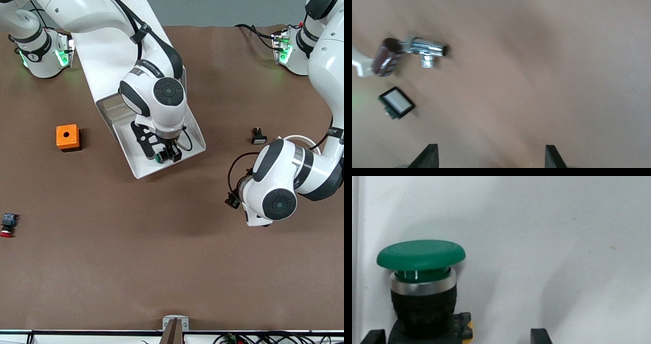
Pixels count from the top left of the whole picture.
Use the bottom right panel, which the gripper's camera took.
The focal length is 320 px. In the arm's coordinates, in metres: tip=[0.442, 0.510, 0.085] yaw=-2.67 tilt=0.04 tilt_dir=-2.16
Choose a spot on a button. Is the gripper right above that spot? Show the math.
Button: at (421, 273)
Where the gripper would land: (457, 340)
Offset right in the image ~ -0.014 m
Offset up in the image ~ 0.041 m
Image right, in the arm's axes = (cos(yaw), sin(yaw)) = (cos(-2.67), sin(-2.67)) = (-0.891, -0.454)
Image up, in the arm's axes = (-sin(yaw), cos(yaw)) = (0.454, -0.891)
Move = offset right * image right + offset up * image up = -0.014 * (-0.891, -0.454) + 0.041 * (0.454, -0.891) = (0.031, -0.030) m
Target = tip + move = (0.442, 0.510) + (0.031, -0.030) = (0.473, 0.480) m
Distance to move = sqrt(0.031**2 + (-0.030)**2) = 0.043 m
Lined up (within 0.02 m)? 0.043 >= 0.02, so no
